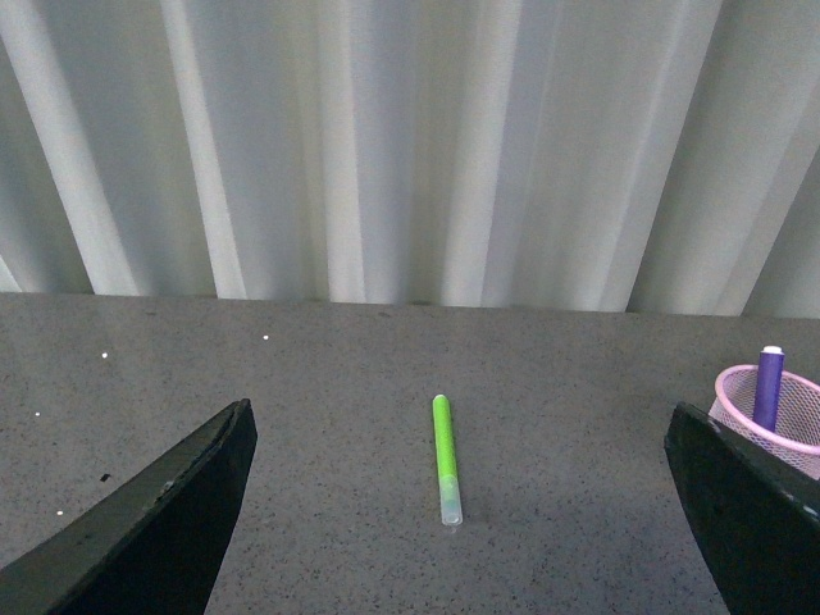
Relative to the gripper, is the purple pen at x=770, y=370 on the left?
No

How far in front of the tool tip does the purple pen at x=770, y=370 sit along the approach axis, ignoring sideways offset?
Looks like 24.3cm.

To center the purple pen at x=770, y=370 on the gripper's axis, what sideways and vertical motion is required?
You'd move 27.3cm right and 16.6cm down.

